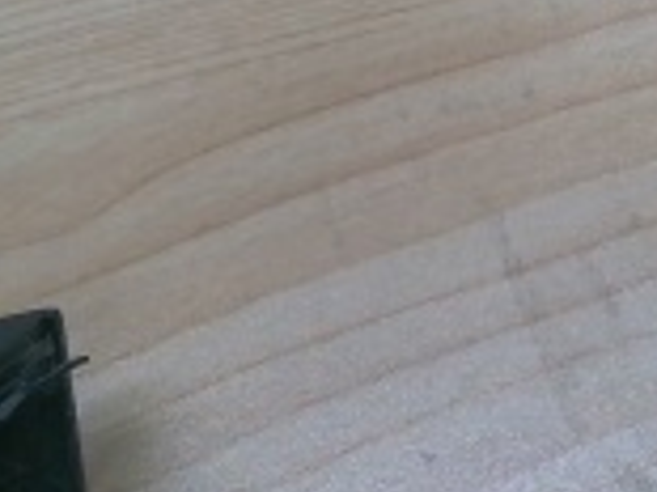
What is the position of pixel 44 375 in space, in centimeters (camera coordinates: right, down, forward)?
(-2.5, 1.2, 8.4)

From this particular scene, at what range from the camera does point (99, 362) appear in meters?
0.113

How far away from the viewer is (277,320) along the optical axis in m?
0.114

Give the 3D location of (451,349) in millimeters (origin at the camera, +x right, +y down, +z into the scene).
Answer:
(15, 13, 109)

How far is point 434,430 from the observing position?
0.105 meters

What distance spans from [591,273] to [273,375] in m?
0.041

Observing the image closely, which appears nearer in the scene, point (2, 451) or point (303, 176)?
point (2, 451)

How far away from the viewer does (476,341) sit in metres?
0.109

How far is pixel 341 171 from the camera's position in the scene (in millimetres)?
123

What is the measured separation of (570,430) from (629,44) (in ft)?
0.188

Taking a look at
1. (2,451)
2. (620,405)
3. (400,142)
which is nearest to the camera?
(2,451)

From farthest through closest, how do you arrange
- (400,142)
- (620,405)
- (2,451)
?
(400,142) → (620,405) → (2,451)

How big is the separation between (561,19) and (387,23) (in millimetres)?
25

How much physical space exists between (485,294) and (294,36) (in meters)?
0.048

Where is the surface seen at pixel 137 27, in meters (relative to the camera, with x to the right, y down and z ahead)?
(-0.027, -0.031, 0.137)

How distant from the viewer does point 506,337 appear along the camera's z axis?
109mm

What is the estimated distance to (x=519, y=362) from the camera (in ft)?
0.353

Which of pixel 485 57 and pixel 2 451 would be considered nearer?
pixel 2 451

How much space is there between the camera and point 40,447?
8.3cm

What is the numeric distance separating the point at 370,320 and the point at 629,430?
33 millimetres

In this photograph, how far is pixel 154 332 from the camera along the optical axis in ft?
0.376

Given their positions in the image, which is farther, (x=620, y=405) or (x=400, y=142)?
(x=400, y=142)
